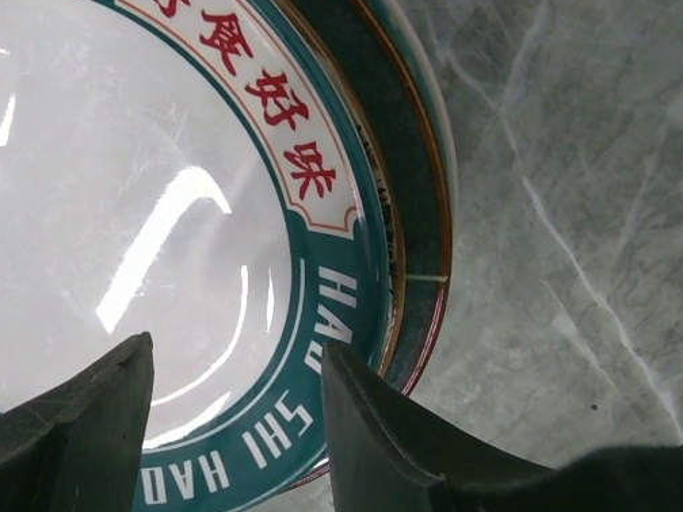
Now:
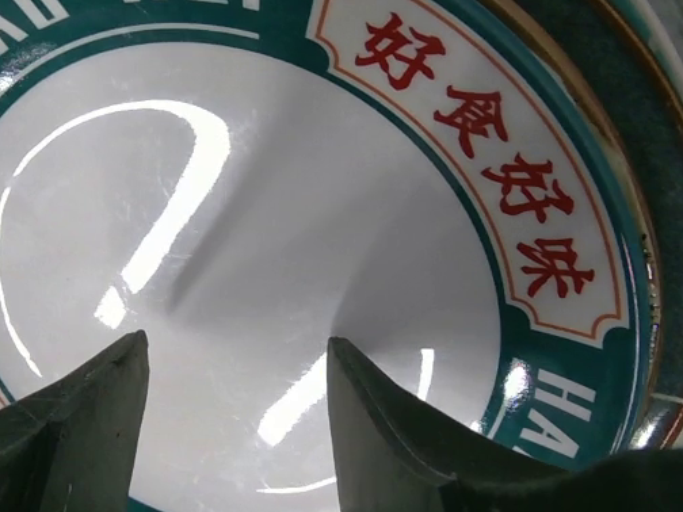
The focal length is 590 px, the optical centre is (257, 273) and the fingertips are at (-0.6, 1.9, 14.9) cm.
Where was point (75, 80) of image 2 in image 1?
out of view
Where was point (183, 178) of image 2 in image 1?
[16, 106]
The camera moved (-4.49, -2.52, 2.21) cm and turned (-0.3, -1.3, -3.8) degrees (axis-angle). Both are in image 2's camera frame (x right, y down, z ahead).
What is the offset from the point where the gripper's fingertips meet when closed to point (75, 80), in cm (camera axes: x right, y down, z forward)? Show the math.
Same point in image 1: out of view, so can't triangulate
Depth ≈ 13.5 cm
Right of the camera = (x - centre x) × depth / focal length = (75 - 257) × 13.5 / 590 = -4.2 cm
Down from the camera = (y - centre y) × depth / focal length = (80 - 273) × 13.5 / 590 = -4.4 cm
From the fingertips = (right, down, depth) - fingertips = (-4.2, -4.4, 13.5) - (-0.6, 1.9, 14.9) = (-3.6, -6.3, -1.4) cm
Would the fingertips close on that exact spot? no
